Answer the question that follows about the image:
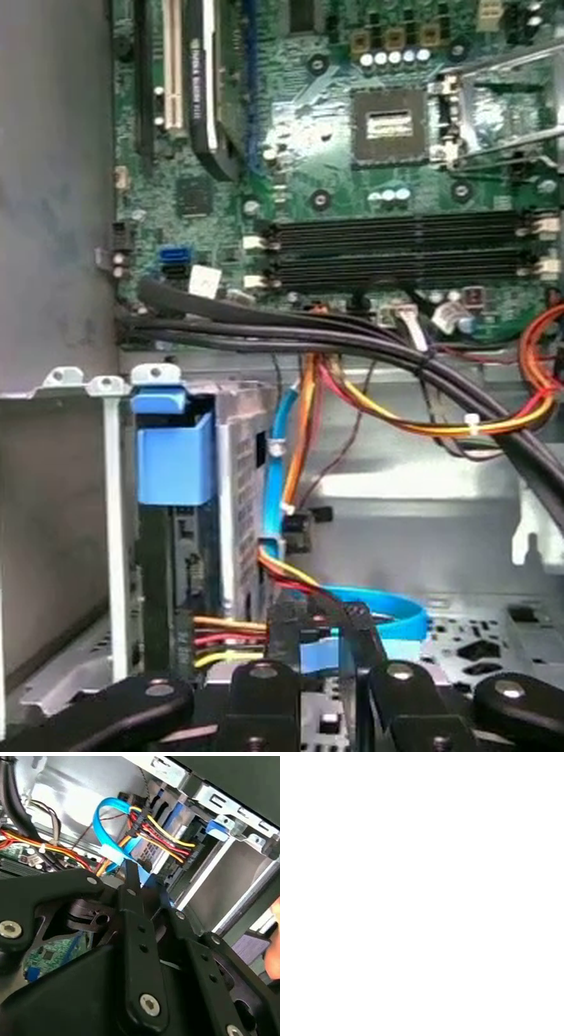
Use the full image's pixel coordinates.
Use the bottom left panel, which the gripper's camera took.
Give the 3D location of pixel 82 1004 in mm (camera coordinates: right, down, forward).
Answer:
(-15, 27, 62)

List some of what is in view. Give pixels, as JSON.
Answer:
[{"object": "blue flat cable", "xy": [109, 840]}]

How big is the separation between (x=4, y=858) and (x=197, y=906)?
9.77 inches

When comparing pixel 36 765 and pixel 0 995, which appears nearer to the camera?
pixel 0 995

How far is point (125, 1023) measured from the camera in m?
0.061

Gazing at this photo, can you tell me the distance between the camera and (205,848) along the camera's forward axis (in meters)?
0.209

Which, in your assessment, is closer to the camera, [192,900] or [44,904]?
[44,904]

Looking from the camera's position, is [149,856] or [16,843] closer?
[149,856]

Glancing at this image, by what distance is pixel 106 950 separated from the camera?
0.275 ft

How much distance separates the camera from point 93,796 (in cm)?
31.2

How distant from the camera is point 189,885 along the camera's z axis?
23.1 centimetres

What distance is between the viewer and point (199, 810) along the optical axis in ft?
0.687

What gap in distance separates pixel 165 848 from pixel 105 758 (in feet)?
0.549

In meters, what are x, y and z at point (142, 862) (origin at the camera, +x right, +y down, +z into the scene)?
(0.003, -0.032, 0.247)

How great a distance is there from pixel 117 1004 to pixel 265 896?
0.647 ft

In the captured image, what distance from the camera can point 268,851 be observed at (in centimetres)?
20.8

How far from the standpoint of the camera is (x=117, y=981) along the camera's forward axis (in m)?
0.072

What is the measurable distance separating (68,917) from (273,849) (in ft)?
0.572
